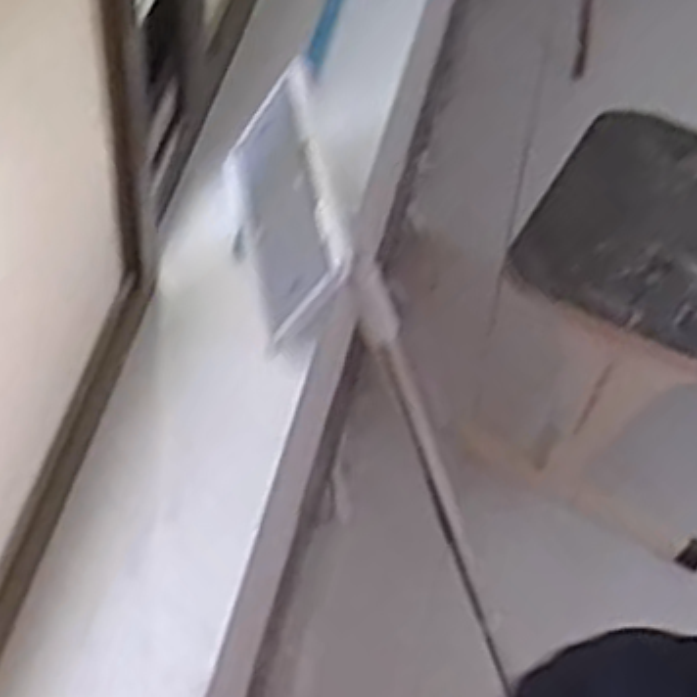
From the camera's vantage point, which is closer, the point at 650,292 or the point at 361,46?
the point at 361,46

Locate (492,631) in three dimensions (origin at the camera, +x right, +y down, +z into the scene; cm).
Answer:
(13.2, 26.2, 112.5)

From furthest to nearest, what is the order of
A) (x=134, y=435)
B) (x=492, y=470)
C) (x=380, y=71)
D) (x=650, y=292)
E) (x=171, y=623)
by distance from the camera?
(x=492, y=470)
(x=650, y=292)
(x=380, y=71)
(x=134, y=435)
(x=171, y=623)

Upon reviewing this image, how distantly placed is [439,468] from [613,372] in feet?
1.771

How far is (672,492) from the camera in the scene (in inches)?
64.64

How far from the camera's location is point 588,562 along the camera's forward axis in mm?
1638

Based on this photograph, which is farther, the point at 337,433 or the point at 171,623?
the point at 337,433

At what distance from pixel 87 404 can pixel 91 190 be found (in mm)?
128

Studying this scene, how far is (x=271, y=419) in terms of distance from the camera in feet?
2.497

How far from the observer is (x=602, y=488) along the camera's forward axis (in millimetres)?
1659

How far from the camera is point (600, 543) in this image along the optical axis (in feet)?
5.367

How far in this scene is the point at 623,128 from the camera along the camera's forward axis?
1.529 meters

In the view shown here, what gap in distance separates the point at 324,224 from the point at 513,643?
54.5cm

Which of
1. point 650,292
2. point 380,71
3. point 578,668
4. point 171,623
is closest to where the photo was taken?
point 578,668

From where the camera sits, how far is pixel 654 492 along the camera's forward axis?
1.648m

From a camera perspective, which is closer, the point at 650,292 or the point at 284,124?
the point at 284,124

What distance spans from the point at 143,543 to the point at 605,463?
102.9cm

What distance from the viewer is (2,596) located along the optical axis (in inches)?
24.66

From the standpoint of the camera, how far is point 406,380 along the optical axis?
920 mm

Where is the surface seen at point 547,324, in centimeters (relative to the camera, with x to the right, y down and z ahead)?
(23.1, -2.6, 148.0)

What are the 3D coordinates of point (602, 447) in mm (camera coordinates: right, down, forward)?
(325, 131, 1620)

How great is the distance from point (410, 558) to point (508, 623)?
0.579m

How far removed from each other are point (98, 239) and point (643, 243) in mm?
953
